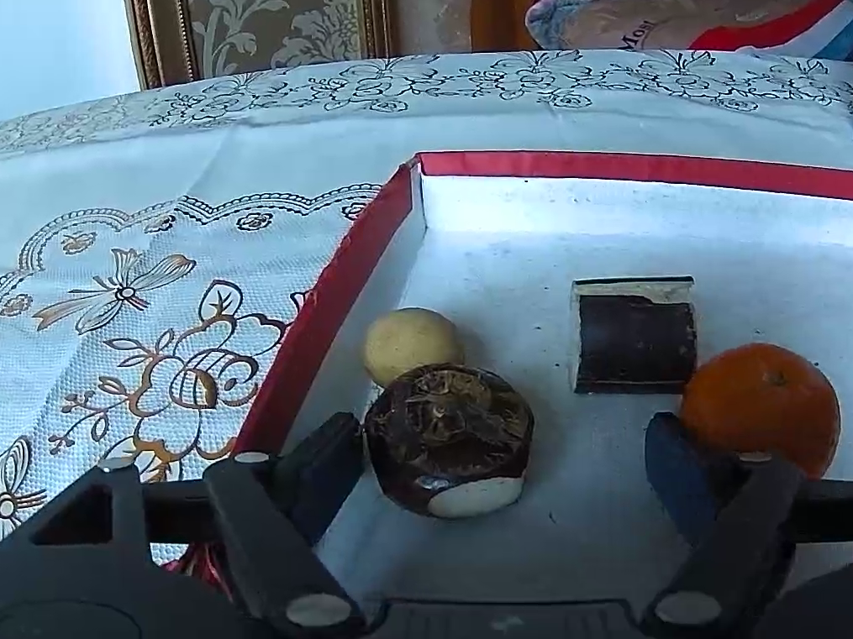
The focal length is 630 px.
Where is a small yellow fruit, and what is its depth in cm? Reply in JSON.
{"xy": [413, 344], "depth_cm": 17.0}
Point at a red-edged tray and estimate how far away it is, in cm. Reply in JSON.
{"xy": [680, 170], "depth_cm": 24.3}
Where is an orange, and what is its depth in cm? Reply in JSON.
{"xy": [761, 407], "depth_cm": 13.5}
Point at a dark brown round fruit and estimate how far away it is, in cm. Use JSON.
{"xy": [450, 439], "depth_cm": 14.1}
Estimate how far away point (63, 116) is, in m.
0.46
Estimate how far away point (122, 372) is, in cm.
19.0
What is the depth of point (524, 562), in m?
0.14
